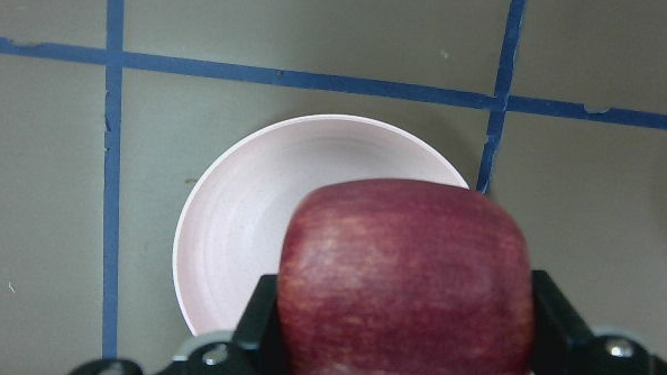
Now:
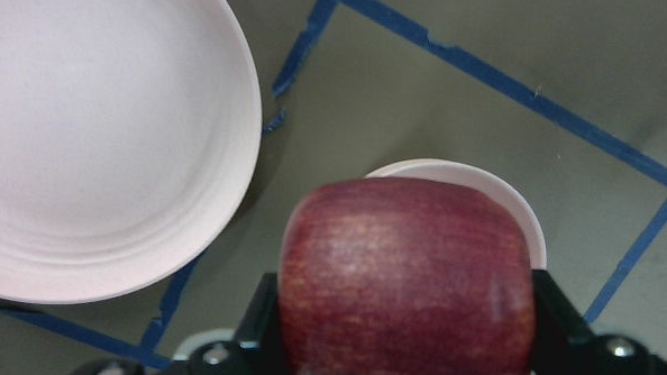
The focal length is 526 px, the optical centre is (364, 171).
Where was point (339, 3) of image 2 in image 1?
[507, 112]
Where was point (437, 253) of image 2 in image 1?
moved
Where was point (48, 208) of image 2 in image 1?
hidden
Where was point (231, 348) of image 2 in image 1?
on the gripper
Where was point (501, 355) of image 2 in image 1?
moved
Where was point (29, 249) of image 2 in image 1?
hidden
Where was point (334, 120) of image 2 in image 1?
[529, 200]
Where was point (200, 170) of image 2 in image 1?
hidden
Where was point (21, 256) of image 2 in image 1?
out of view
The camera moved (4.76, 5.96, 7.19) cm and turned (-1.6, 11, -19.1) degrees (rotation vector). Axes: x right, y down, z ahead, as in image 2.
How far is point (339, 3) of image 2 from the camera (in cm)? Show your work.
Match in image 1: (507, 112)
Lens distortion: small
Without the rotation = (507, 112) rotated by (1.6, -11, 19.1) degrees = (418, 132)
Shift in y = 132 - 3 = 129 px
Pixels from centre = 132 - 171 = -39 px
Depth = (focal length * move down - pixels from centre * move ahead) / shift = (526 * 5.96 - (-39) * 7.19) / 129 = (3134.96 - (-280.41)) / 129 = 3415.37 / 129 = 26.5 cm
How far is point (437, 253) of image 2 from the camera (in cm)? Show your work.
Match in image 1: it moved, so can't triangulate
Estimated depth: about 12.9 cm
